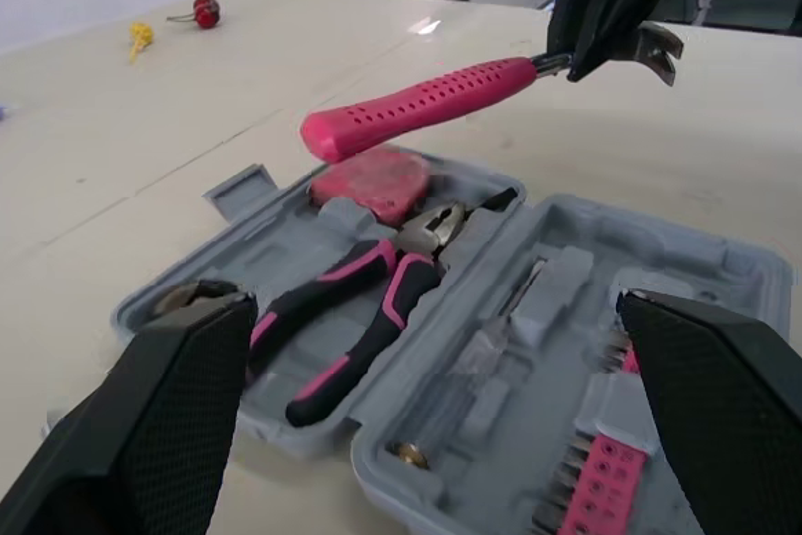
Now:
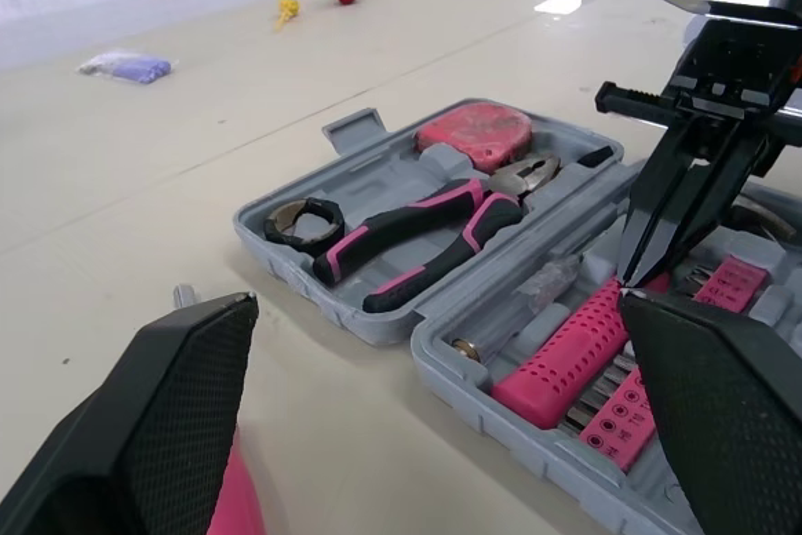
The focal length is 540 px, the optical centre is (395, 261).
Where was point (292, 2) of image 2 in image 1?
[145, 28]
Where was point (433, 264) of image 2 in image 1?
[357, 350]
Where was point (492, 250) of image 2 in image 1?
[418, 325]
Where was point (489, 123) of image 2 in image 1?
[387, 170]
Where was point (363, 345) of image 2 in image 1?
[291, 459]
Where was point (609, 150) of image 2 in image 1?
[513, 192]
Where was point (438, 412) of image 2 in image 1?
[392, 533]
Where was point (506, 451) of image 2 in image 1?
out of view
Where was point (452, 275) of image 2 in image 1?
[381, 362]
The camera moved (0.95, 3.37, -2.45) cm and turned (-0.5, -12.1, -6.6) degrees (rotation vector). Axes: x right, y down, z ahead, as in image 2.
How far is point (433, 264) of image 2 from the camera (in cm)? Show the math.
Same point in image 1: (357, 350)
Lens distortion: small
Without the rotation = (357, 350) rotated by (0.5, 12.1, 6.6) degrees = (462, 347)
Shift in y = 347 - 264 = 83 px
Pixels from centre = 347 - 261 = 86 px
Depth = (focal length * move down - pixels from centre * move ahead) / shift = (540 * 3.37 - 86 * (-2.45)) / 83 = (1819.8 - (-210.7)) / 83 = 2030.5 / 83 = 24.5 cm
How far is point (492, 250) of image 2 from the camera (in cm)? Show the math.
Same point in image 1: (418, 325)
Lens distortion: small
Without the rotation = (418, 325) rotated by (0.5, 12.1, 6.6) degrees = (527, 331)
Shift in y = 331 - 250 = 81 px
Pixels from centre = 331 - 261 = 70 px
Depth = (focal length * move down - pixels from centre * move ahead) / shift = (540 * 3.37 - 70 * (-2.45)) / 81 = (1819.8 - (-171.5)) / 81 = 1991.3 / 81 = 24.6 cm
